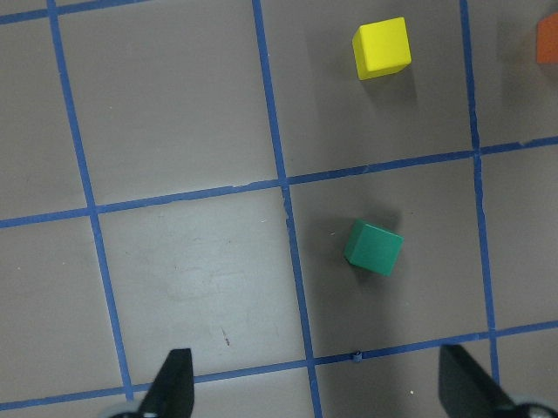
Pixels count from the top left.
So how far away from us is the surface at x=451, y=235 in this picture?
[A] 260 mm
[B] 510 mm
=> B
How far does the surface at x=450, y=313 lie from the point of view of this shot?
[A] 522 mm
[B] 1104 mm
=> A
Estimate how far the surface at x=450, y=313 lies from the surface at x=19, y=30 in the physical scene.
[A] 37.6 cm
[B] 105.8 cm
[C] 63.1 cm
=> C
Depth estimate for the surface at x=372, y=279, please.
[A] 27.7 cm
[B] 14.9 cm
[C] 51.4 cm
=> C
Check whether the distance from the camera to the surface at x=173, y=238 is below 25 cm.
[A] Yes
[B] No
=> B
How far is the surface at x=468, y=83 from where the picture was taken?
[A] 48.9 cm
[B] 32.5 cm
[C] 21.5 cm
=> A
